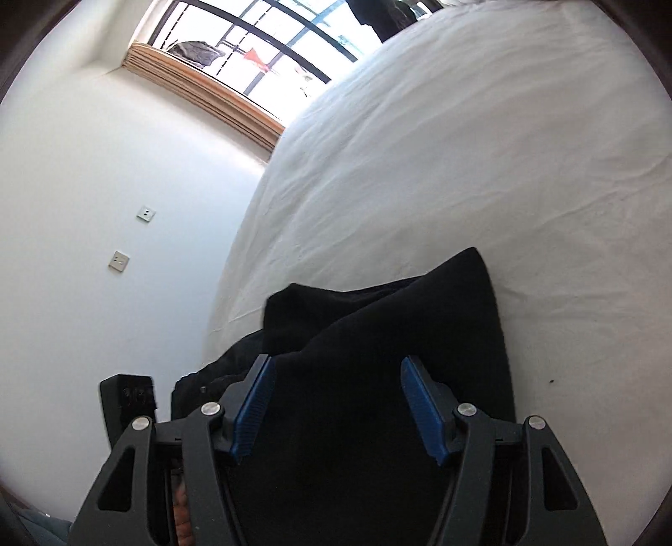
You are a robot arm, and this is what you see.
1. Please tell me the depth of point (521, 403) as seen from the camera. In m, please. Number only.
0.09
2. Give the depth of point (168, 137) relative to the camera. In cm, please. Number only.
134
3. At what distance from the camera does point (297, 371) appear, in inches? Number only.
6
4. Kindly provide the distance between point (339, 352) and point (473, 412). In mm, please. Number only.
93
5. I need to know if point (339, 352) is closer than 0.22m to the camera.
Yes
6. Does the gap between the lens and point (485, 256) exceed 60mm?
Yes
